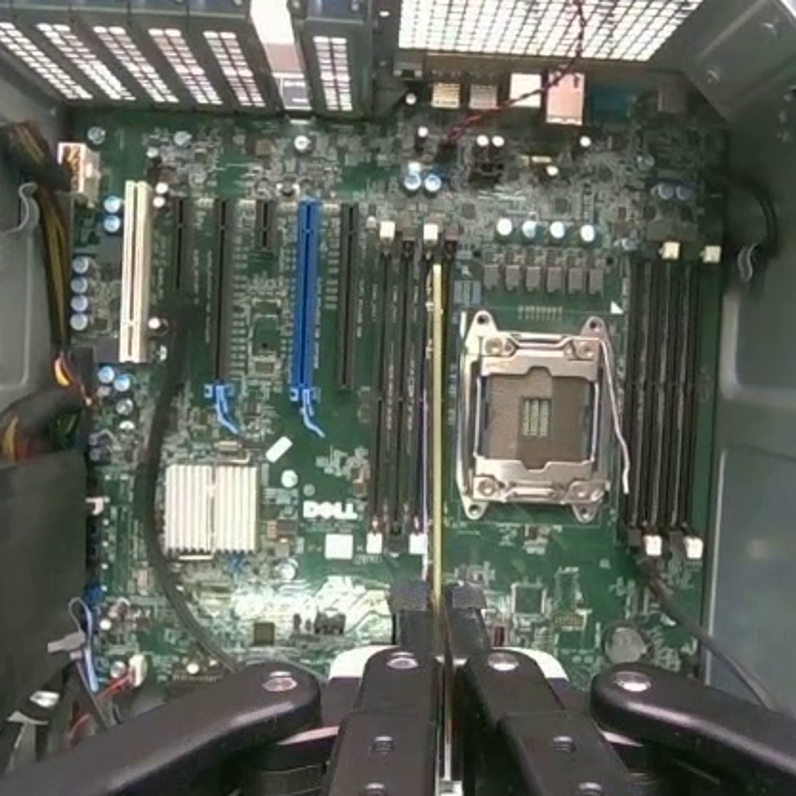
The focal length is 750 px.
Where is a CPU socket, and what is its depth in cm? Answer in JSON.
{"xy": [537, 407], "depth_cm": 37.3}
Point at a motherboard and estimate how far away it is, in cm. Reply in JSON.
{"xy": [464, 281], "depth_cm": 37.2}
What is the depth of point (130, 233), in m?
0.35
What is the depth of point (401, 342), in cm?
37.1
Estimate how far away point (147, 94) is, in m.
0.34
